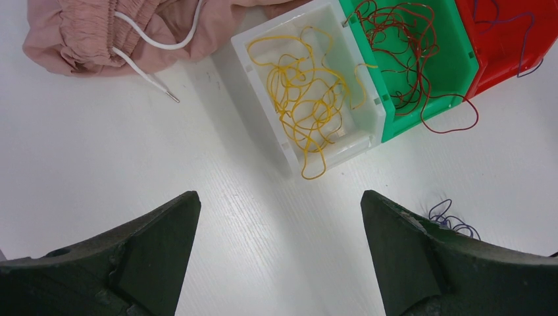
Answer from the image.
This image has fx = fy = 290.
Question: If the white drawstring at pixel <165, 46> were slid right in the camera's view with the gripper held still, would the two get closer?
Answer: yes

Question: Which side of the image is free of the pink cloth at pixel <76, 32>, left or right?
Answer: right

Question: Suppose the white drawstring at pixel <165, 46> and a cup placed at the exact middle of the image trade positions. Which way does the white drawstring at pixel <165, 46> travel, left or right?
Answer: right

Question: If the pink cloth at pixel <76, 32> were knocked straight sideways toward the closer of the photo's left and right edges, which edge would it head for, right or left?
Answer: left

